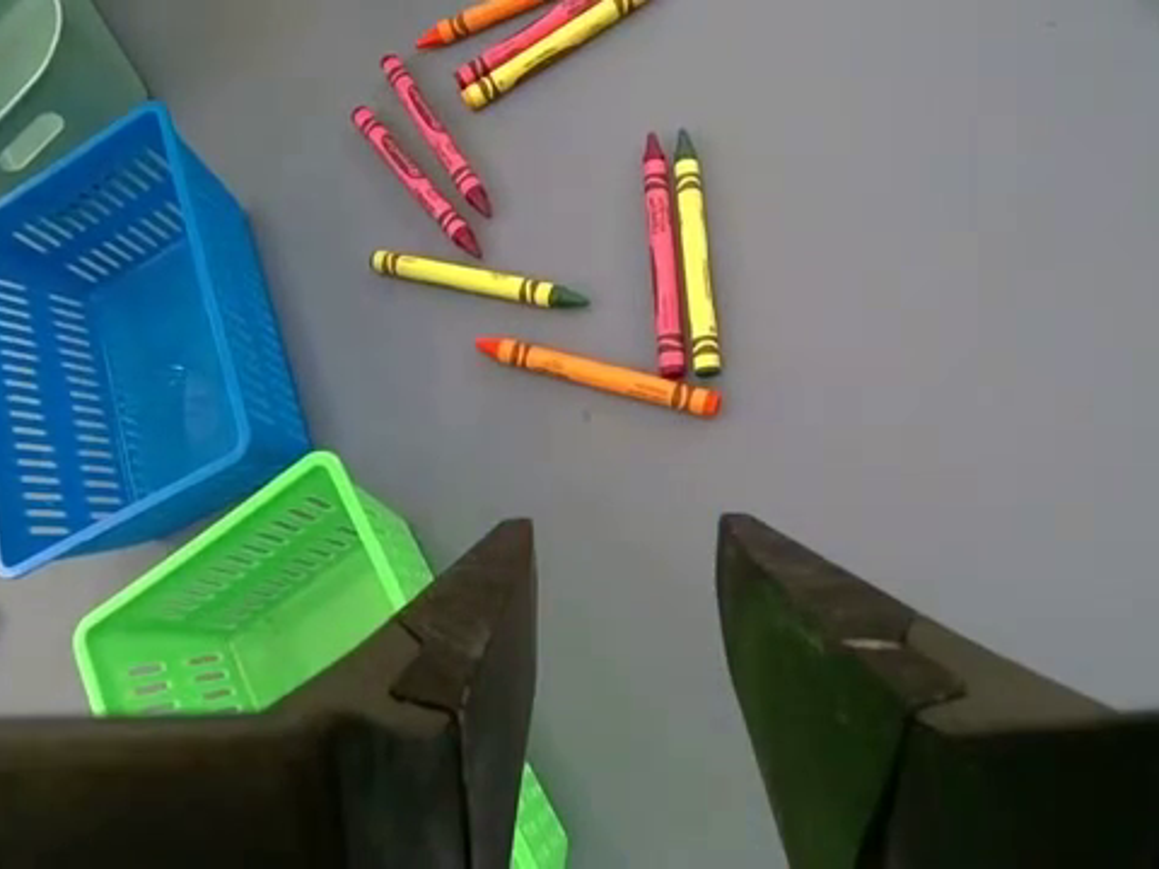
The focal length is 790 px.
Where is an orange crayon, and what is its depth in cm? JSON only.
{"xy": [689, 399], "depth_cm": 25.8}
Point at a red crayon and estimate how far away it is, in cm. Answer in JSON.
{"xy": [368, 124], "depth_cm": 32.2}
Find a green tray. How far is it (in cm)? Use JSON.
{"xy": [240, 607], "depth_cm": 28.8}
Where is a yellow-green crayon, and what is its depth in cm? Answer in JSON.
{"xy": [689, 172], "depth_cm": 27.3}
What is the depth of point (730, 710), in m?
0.241
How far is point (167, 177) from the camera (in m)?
0.321
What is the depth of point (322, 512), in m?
0.264
